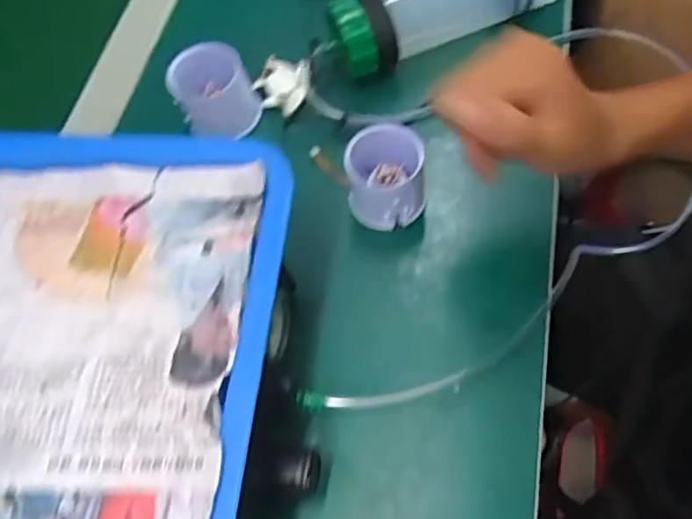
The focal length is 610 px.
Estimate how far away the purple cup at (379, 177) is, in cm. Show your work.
Opposite edges: (384, 123), (384, 231)
Physical size ≈ 7.5 cm
Size in the image = 231 - 123 = 108 px
Distance = focal length · physical size / size in the image = 610 · 7.5 / 108 = 42.4 cm
